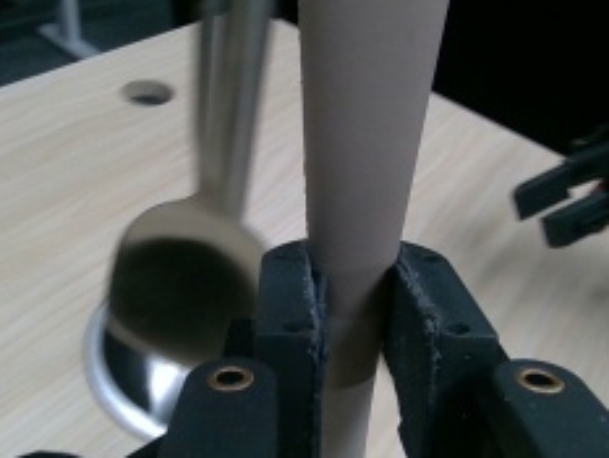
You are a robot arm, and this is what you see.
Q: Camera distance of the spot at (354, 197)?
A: 8.1 centimetres.
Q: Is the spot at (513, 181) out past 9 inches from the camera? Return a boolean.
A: True
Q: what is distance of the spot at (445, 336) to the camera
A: 7.4 centimetres.
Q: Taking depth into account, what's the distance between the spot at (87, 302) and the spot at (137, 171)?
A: 14.0 centimetres.
